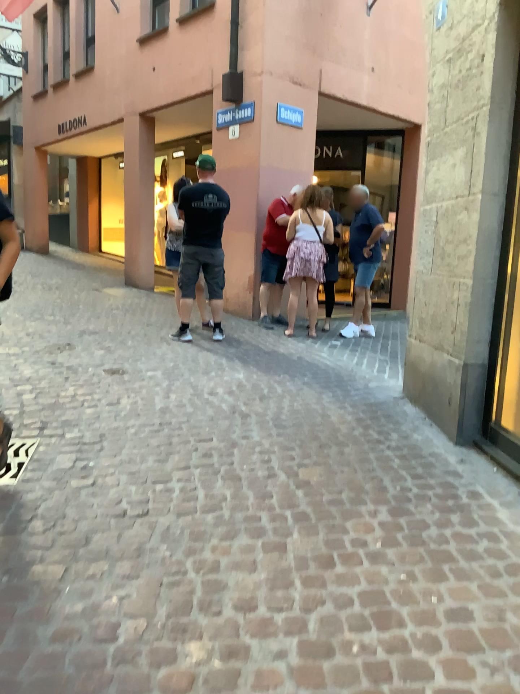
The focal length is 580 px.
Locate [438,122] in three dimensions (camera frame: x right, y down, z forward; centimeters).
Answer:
(111, -134, 356)

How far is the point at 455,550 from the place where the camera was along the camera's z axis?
219 centimetres

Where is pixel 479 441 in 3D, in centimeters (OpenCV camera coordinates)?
(121, 56, 316)

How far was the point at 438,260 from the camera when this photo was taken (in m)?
3.56

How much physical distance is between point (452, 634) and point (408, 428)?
6.23ft

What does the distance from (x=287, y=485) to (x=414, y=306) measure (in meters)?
1.77

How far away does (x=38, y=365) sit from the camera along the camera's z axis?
4492 millimetres

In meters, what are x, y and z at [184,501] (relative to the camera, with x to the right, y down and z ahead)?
(-0.32, 0.70, 2.49)

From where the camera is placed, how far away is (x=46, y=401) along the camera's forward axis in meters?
3.72

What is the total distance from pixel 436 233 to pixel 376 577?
230cm

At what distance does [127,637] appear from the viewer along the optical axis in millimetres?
1662

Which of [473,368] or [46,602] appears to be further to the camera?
[473,368]

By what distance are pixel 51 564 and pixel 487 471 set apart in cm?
209

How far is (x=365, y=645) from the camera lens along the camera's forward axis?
166 centimetres

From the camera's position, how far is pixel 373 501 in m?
2.56

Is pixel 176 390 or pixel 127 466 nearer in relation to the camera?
pixel 127 466

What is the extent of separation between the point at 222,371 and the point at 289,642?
3.04 metres

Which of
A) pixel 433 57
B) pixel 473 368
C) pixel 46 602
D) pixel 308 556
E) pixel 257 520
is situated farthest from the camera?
pixel 433 57

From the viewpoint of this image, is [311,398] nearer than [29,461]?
No

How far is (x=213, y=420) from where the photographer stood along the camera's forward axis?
3529 mm

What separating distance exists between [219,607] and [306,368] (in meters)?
3.11

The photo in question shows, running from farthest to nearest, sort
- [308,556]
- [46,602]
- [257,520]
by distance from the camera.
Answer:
[257,520] > [308,556] > [46,602]

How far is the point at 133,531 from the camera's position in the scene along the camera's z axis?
223 centimetres
